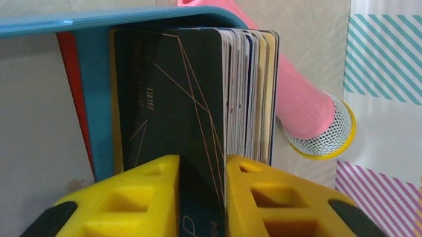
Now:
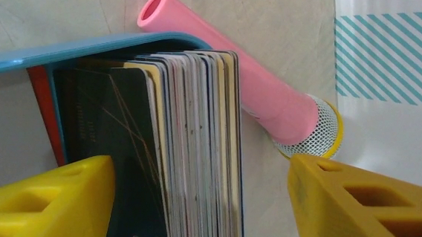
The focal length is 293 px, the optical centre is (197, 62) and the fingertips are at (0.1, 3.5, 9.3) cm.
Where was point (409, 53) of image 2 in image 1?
[419, 54]
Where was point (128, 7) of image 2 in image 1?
out of view
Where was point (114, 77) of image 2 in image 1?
[181, 39]
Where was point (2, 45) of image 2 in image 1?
[61, 7]
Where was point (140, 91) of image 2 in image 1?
[212, 56]
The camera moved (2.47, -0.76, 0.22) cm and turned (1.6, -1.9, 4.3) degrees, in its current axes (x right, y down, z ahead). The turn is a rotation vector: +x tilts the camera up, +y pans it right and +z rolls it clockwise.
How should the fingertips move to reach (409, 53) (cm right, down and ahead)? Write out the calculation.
Match in image 1: (419, 54)
Lens distortion: small
Corrected for the turn = (419, 54) rotated by (-1.6, 1.9, -4.3) degrees = (433, 45)
Shift in x = 433 - 409 = 24 px
Pixels from centre = 433 - 197 = 236 px
Depth = (focal length · move right - pixels from centre · move ahead) / shift = (293 · 2.47 - 236 · 0.22) / 24 = (723.71 - 51.92) / 24 = 671.79 / 24 = 28.0 cm
Right of the camera ≈ 20.6 cm
Down from the camera ≈ -0.9 cm
Offset = (right, down, depth) - fingertips = (20.6, -0.9, 28.0) - (0.1, 3.5, 9.3) = (20.5, -4.4, 18.7) cm
Between the fingers? no
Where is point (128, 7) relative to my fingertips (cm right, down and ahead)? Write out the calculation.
Match in image 1: out of view, so can't triangulate
Depth ≈ 14.4 cm
Right of the camera = (x - centre x) · depth / focal length = (128 - 197) · 14.4 / 293 = -3.4 cm
Down from the camera = (y - centre y) · depth / focal length = (7 - 62) · 14.4 / 293 = -2.7 cm
Offset = (right, down, depth) - fingertips = (-3.4, -2.7, 14.4) - (0.1, 3.5, 9.3) = (-3.5, -6.2, 5.1) cm
Between the fingers? no
